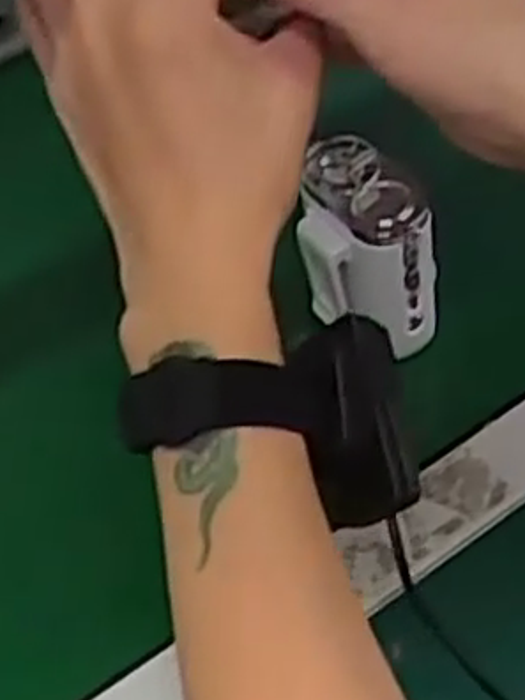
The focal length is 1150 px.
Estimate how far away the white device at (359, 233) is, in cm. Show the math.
Edges: (378, 149), (398, 360)
True size: about 9.5 cm
Size in the image = sqrt((398 - 378)^2 + (360 - 149)^2) = 212 px
Distance = focal length * true size / size in the image = 1150 * 9.5 / 212 = 51.5 cm
